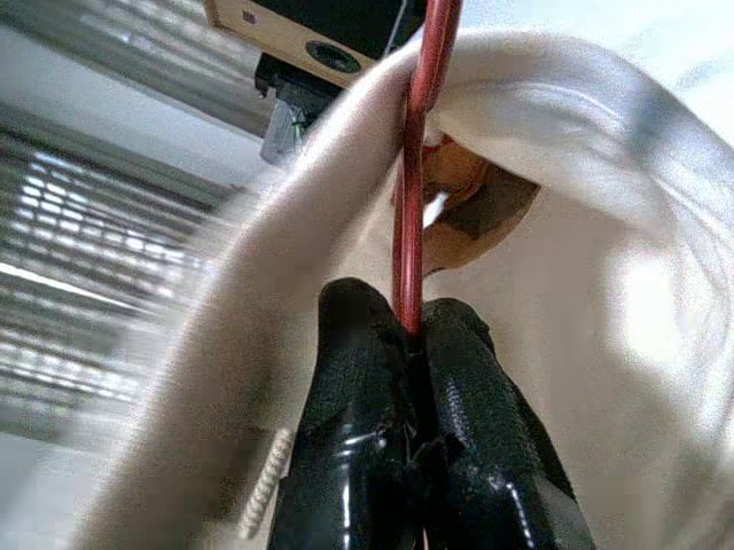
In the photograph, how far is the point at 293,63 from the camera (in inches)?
36.39

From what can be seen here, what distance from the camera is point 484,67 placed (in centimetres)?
8.7

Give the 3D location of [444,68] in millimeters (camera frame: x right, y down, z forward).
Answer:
(13, -34, 77)

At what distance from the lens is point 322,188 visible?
0.08 m

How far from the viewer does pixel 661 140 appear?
9.6 centimetres

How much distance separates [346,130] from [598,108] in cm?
5.3

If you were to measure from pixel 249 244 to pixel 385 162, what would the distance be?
3.2 cm

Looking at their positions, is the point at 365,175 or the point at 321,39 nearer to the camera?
the point at 365,175

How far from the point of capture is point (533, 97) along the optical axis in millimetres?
93

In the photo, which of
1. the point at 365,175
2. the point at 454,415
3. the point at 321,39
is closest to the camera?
the point at 454,415

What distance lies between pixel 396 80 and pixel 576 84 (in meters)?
0.04

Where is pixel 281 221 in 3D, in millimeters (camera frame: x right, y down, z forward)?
(-15, -9, 82)

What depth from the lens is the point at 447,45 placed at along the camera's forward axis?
0.07m

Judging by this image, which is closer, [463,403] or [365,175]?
[463,403]

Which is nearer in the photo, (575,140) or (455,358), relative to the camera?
(455,358)

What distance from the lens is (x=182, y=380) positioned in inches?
2.69

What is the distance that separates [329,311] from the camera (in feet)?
0.26

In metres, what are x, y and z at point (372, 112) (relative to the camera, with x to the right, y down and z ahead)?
(0.001, -0.028, 0.081)

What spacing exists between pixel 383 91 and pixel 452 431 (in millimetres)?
57

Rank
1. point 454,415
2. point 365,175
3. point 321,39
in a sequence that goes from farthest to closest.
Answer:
point 321,39 > point 365,175 > point 454,415

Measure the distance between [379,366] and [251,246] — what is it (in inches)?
1.18

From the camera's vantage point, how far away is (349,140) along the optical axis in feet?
0.27
